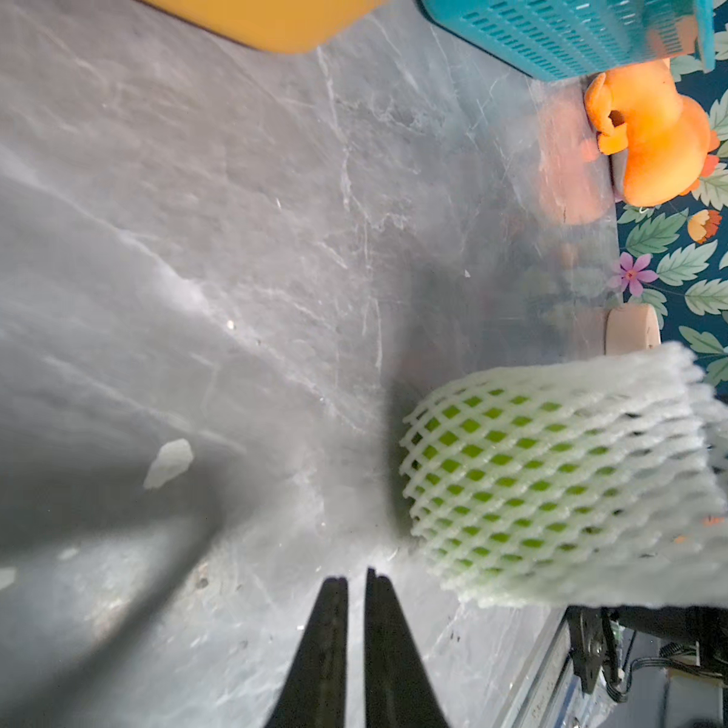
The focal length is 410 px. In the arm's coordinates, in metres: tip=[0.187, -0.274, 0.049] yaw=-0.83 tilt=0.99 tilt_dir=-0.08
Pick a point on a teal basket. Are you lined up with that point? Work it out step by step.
Teal basket: pixel (562, 39)
Spot straight below the gripper: (266, 561)
Offset right in the image ≈ 0.160 m
Offset up in the image ≈ 0.247 m
Image right, in the arm's axes = (cos(yaw), sin(yaw)) = (cos(-0.83), sin(-0.83)) = (0.675, -0.738)
Image up, in the arm's axes = (-sin(yaw), cos(yaw)) = (0.738, 0.675)
Move = offset right × image right + offset up × image up = 0.160 × (0.675, -0.738) + 0.247 × (0.738, 0.675) = (0.290, 0.049) m
Target = tip + move = (0.187, -0.274) + (0.290, 0.049) = (0.477, -0.225) m
Length of the move = √(0.290² + 0.049²) = 0.294 m
Lined up (within 0.02 m)? 0.294 ≥ 0.02, so no
